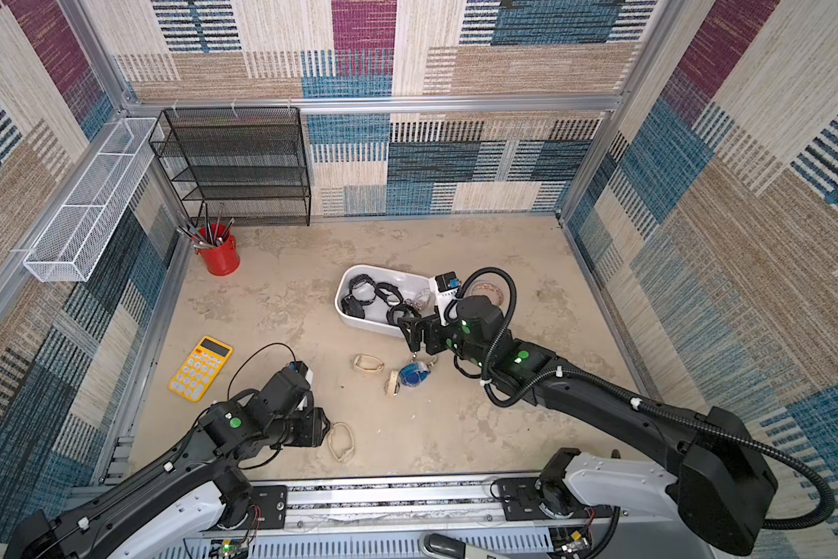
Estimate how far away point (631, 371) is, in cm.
97.0
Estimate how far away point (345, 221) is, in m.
1.257
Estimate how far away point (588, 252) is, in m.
1.158
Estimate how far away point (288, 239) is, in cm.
118.8
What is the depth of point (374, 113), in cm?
100.1
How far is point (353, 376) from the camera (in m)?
0.911
